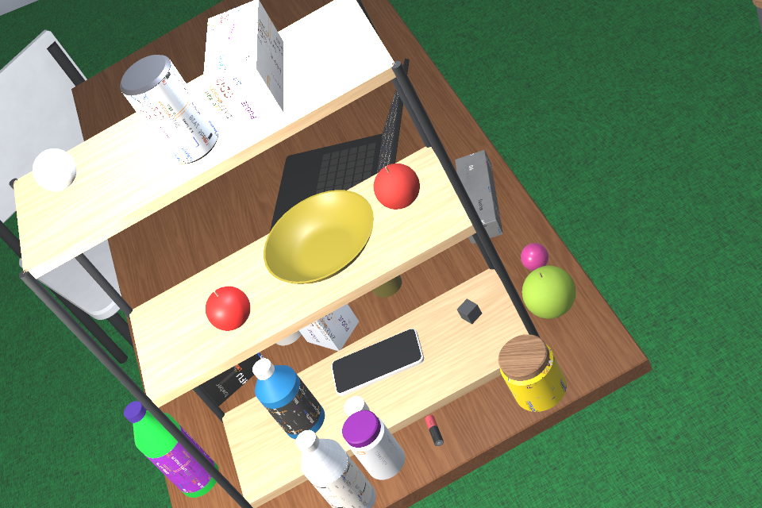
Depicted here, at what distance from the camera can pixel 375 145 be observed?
221.7 cm

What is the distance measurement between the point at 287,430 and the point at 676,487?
0.917 metres

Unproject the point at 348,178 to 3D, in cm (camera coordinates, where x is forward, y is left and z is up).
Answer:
(218.5, 6.1, 13.9)

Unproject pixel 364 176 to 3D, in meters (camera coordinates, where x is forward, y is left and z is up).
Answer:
(2.170, 0.030, 0.143)

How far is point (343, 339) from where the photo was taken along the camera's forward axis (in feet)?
6.330

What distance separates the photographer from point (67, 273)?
2.796 metres

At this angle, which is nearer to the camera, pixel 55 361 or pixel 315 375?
pixel 315 375

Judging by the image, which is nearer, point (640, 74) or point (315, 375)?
point (315, 375)

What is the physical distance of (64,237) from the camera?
140.7cm

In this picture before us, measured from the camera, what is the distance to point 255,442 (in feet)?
6.078

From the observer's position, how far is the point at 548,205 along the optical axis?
2965 millimetres

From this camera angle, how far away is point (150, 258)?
228.8cm

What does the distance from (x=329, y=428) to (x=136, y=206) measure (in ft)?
1.875

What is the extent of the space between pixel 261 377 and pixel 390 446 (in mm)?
217

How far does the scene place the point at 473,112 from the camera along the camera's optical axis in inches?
130.63

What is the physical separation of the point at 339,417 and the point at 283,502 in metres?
0.154

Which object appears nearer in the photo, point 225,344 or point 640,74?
point 225,344
